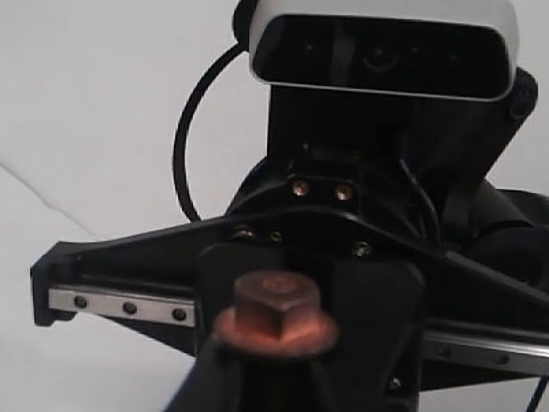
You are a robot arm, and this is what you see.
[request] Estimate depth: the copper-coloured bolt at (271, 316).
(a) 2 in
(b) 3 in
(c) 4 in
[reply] c
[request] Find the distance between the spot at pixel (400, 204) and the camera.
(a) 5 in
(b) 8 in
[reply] b
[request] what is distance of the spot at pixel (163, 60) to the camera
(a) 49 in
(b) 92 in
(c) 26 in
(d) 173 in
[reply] c
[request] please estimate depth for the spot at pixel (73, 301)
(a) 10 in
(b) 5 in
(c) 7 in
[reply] c
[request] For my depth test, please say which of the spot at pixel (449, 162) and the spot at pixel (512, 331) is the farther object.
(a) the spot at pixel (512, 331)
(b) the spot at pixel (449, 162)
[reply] b
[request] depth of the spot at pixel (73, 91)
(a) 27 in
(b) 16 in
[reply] a
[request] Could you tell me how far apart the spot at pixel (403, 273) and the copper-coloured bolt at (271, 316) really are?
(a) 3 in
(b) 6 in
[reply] a
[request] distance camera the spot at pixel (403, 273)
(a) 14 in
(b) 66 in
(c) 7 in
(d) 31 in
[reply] c
